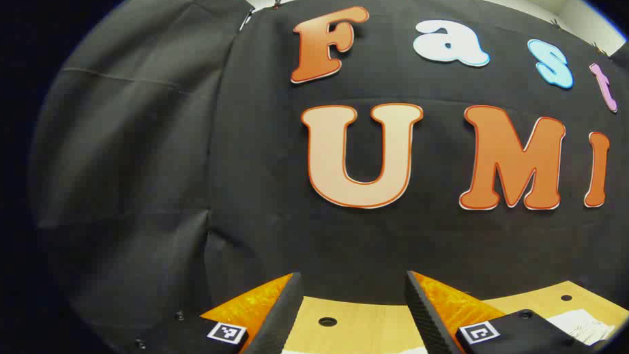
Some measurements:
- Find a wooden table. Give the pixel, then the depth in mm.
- (360, 328), 458 mm
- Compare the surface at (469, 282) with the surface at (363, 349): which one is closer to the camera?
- The surface at (363, 349)
